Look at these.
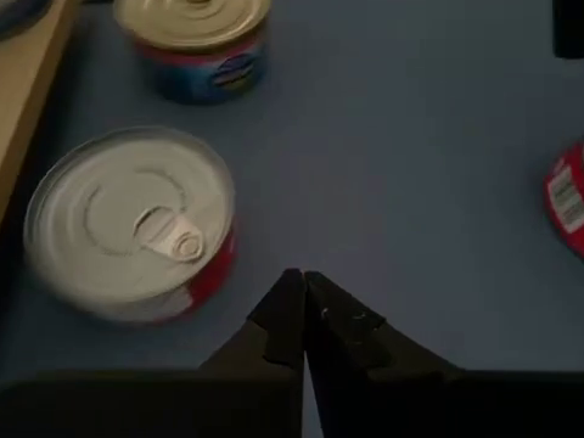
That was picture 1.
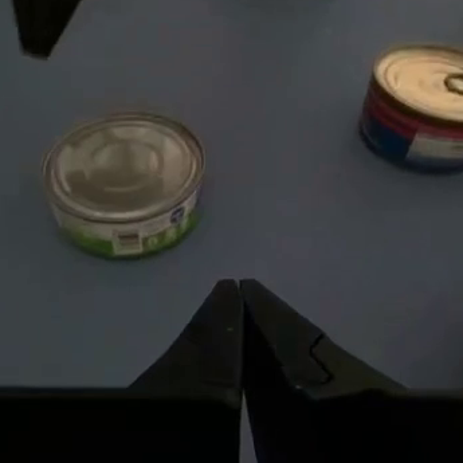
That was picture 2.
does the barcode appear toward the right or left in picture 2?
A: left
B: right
A
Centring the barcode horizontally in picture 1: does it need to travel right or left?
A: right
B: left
B
